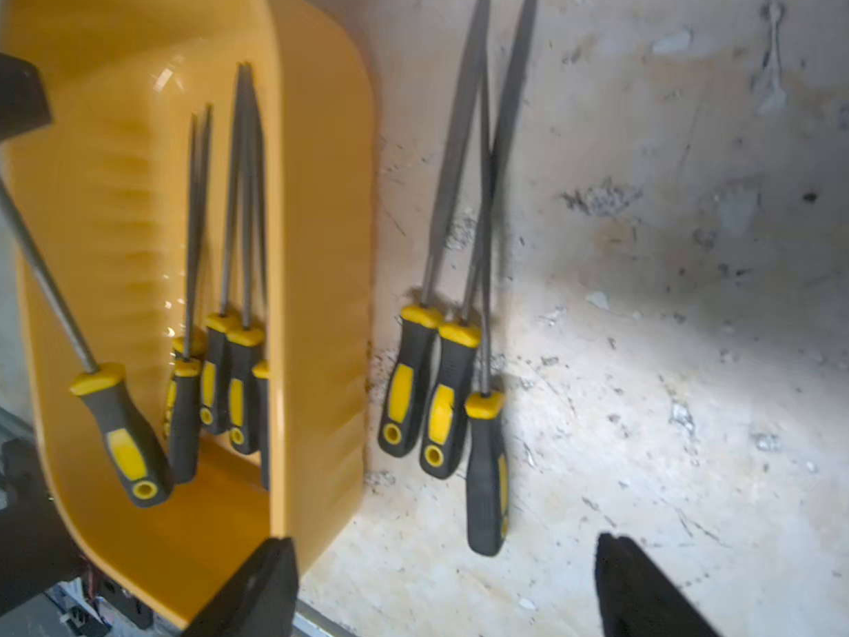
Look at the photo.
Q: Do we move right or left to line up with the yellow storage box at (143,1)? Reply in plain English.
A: Relative to the gripper, the yellow storage box at (143,1) is on the left.
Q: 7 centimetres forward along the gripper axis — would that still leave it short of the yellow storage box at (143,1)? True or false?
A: True.
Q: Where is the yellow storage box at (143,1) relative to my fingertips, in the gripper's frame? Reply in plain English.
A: The TCP reaches the yellow storage box at (143,1) after a tool-frame translation of 12.4 centimetres to the left, 10.7 centimetres up and 16.3 centimetres forward.
